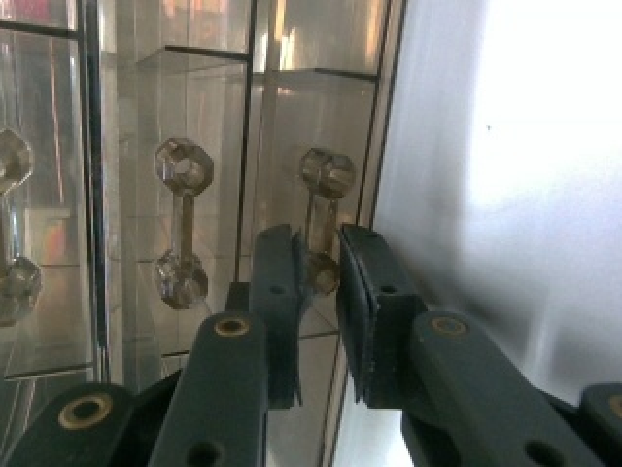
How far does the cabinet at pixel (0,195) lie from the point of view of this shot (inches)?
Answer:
Roughly 2.8 inches.
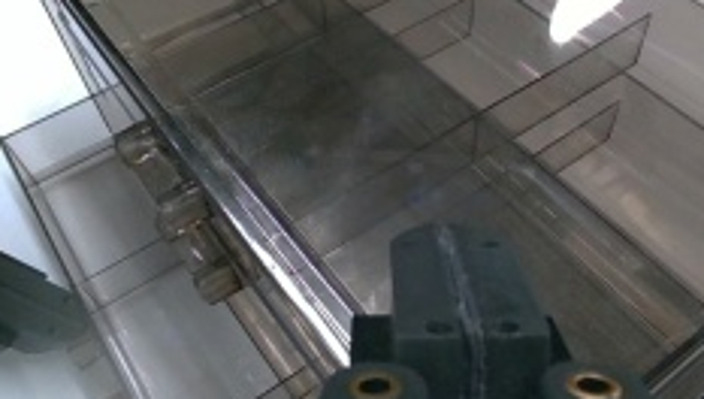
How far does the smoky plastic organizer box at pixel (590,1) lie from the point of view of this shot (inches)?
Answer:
Roughly 8.0 inches.
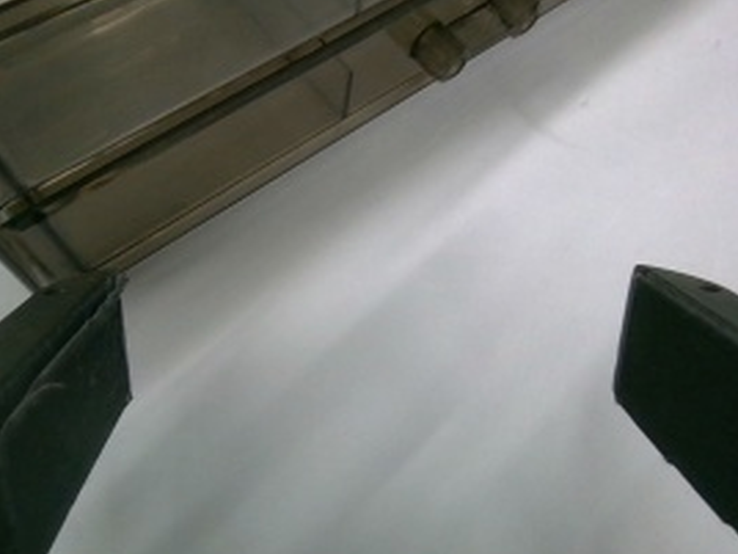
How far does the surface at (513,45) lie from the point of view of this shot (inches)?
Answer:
Roughly 6.8 inches.
